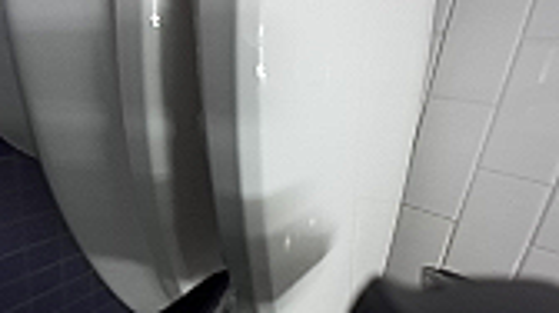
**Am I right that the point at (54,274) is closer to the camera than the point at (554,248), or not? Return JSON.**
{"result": false}

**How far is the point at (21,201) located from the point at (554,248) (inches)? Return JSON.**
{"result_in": 31.2}

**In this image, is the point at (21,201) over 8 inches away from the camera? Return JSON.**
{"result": true}

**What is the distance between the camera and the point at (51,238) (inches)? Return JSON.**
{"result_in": 20.6}

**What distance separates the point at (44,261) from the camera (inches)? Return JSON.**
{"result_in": 20.5}

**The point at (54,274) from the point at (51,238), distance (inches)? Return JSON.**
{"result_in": 3.0}

